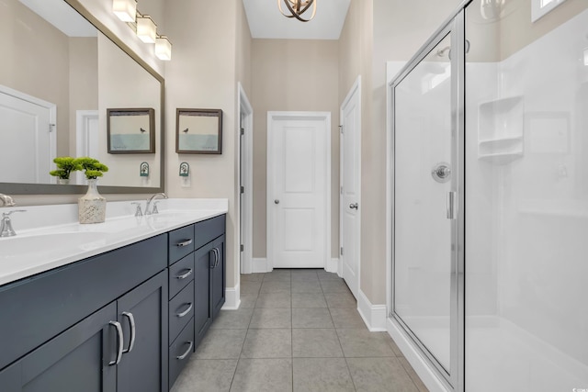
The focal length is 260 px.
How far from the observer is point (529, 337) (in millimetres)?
938

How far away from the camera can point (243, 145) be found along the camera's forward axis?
320 centimetres

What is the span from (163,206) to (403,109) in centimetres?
205

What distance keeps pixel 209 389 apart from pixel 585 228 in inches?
66.6

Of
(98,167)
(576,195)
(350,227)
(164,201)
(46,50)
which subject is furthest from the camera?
(350,227)

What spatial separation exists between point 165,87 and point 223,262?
5.28ft

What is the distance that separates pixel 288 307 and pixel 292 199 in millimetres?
1401

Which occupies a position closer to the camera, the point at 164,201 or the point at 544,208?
the point at 544,208

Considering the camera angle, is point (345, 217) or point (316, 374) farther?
point (345, 217)

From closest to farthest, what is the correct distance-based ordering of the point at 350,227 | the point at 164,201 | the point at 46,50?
1. the point at 46,50
2. the point at 164,201
3. the point at 350,227

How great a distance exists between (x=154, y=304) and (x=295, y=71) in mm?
3041

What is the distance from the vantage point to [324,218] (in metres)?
3.37

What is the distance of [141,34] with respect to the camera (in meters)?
1.94

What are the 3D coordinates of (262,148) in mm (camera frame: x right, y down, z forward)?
(-396, -597, 3295)

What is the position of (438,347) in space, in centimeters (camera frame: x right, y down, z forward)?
(76, 80, 139)

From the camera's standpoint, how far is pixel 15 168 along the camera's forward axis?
3.64 ft

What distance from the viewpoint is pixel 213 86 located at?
233 centimetres

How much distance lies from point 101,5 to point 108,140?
2.68ft

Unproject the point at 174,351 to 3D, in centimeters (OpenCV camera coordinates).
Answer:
(-59, 76, 129)

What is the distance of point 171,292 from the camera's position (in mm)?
1274

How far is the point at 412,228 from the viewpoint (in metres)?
1.72

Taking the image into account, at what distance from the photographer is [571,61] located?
2.76ft

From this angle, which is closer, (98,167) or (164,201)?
(98,167)
